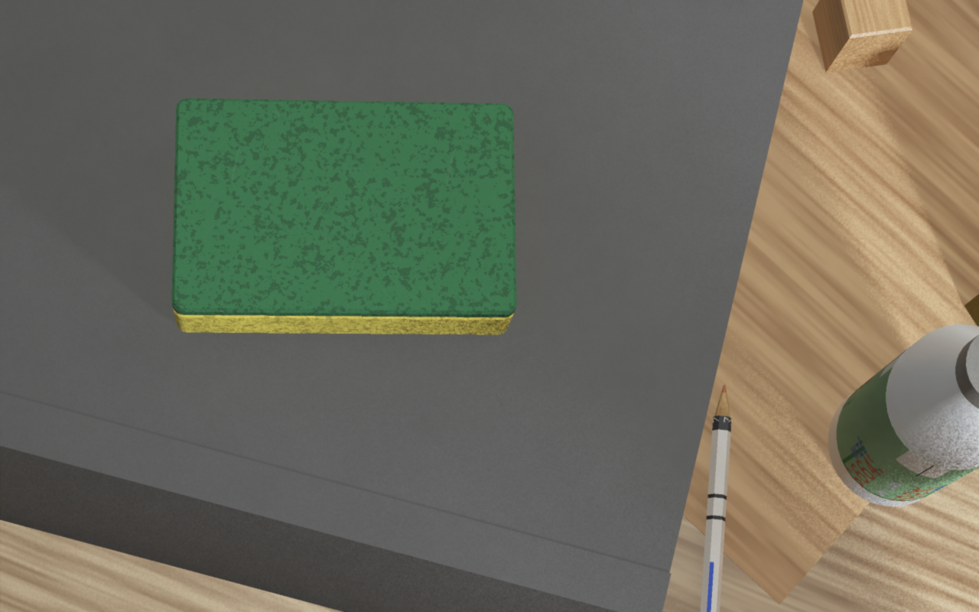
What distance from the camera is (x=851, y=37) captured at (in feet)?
3.01

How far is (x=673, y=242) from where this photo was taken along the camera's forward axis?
710 millimetres

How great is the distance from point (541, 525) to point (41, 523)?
10.21 inches

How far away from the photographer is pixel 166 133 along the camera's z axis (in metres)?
0.70

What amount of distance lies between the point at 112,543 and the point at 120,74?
0.754 ft

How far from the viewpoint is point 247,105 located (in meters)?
0.68

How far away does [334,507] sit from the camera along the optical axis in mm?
678

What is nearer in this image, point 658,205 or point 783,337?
point 658,205

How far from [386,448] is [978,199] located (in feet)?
1.24

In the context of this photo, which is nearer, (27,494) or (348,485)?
(348,485)

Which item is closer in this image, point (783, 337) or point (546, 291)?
point (546, 291)

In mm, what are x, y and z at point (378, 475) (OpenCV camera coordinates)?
(-36, 54, 683)

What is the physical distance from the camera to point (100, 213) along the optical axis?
2.282ft

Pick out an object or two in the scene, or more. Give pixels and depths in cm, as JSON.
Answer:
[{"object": "sponge", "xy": [343, 217], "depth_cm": 67.1}]

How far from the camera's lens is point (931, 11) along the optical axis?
971 millimetres

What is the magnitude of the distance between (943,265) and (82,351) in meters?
0.42

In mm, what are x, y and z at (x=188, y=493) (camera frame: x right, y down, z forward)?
(-95, 59, 675)

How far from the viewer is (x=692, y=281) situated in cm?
70.8
